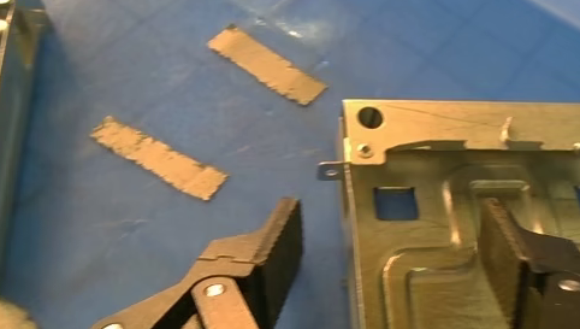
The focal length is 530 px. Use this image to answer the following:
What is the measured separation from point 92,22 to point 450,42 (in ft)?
0.479

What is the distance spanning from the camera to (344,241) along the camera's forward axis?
17.0 centimetres

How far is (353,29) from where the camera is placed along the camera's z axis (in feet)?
0.746

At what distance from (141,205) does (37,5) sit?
8.9 centimetres

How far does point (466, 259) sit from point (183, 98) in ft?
0.383

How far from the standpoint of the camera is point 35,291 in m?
0.161

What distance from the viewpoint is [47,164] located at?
7.24 inches

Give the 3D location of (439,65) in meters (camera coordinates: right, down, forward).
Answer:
(0.064, -0.042, 0.221)

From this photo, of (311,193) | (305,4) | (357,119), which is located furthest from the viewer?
(305,4)

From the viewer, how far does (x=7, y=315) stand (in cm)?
15.6

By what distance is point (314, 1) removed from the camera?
0.234 meters

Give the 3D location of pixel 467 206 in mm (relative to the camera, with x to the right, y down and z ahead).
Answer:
(56, 13, 160)

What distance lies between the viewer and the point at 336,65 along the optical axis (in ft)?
0.709

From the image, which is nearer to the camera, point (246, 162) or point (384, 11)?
point (246, 162)

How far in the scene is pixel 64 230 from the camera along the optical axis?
0.563 feet

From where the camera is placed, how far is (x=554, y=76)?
223 mm

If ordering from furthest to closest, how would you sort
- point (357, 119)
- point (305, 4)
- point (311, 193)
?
point (305, 4) > point (311, 193) > point (357, 119)

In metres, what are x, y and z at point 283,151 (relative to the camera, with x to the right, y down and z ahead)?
(-0.002, -0.005, 0.193)

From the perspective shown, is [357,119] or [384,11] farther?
[384,11]

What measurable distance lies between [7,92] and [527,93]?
19.3 cm

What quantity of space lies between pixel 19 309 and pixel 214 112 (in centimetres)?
8.8

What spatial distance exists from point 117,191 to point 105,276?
3.0cm
